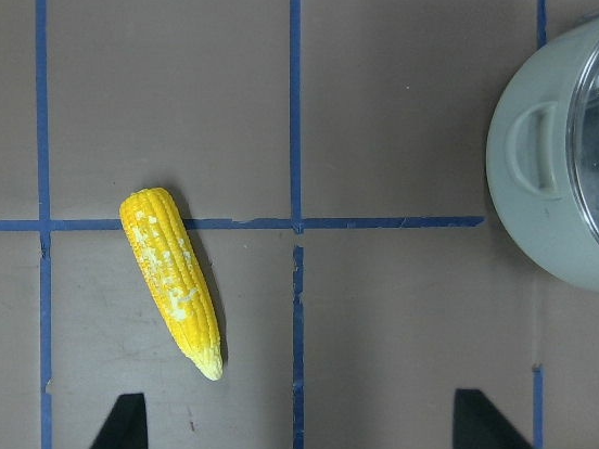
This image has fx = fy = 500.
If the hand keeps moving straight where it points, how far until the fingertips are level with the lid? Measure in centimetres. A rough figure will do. 22 cm.
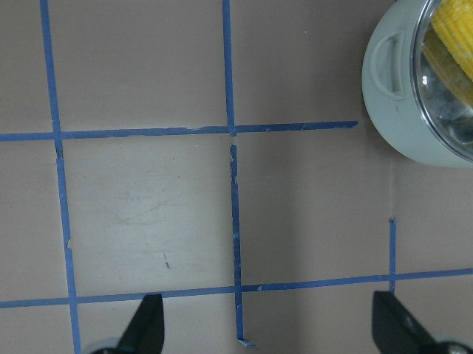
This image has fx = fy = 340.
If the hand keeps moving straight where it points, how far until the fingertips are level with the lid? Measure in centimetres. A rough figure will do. 32 cm.
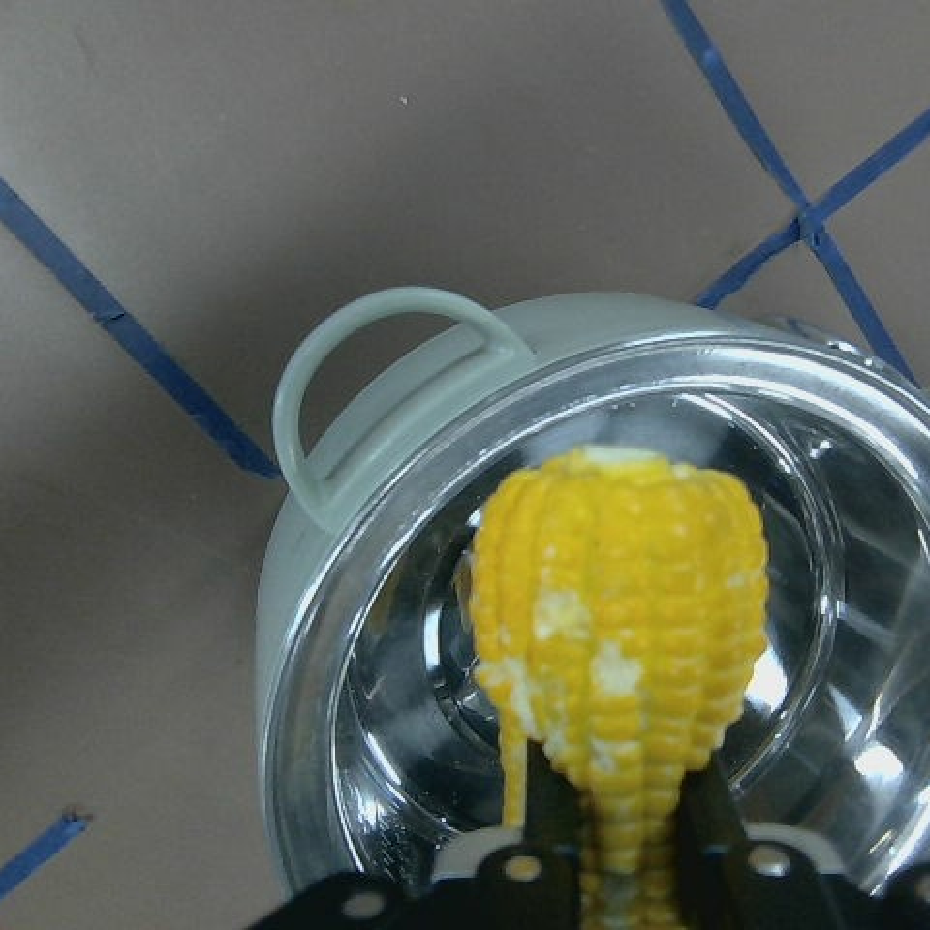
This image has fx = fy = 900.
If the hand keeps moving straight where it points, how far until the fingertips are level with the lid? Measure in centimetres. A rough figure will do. 16 cm.
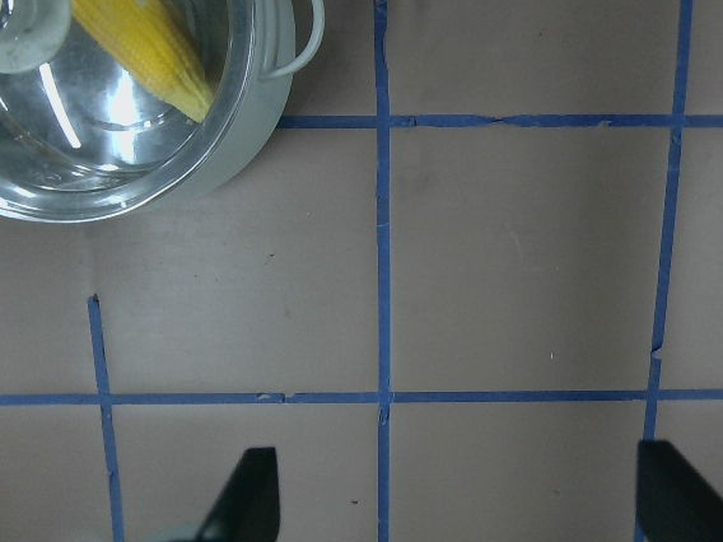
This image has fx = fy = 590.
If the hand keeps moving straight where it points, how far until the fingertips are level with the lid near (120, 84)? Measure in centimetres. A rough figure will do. 28 cm.
